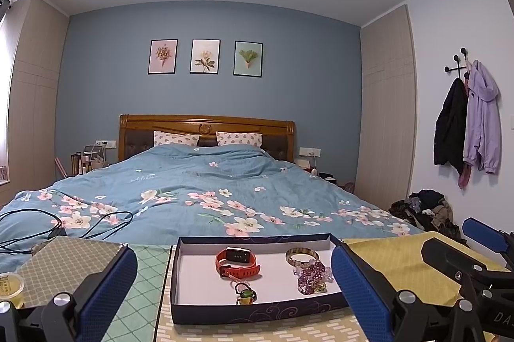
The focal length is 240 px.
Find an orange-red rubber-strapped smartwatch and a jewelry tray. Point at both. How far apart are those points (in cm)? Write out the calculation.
Orange-red rubber-strapped smartwatch: at (247, 267), depth ≈ 35.1 cm
Jewelry tray: at (203, 297), depth ≈ 29.9 cm
Gap in the image plane ≈ 6.7 cm
Depth gap = 35.1 − 29.9 = 5.2 cm
Total distance = √(gap in the image plane² + depth gap²) = √(6.7² + 5.2²) = 8.5 cm
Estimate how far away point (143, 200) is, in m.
0.935
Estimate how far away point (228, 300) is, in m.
0.295
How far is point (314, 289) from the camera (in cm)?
31.9
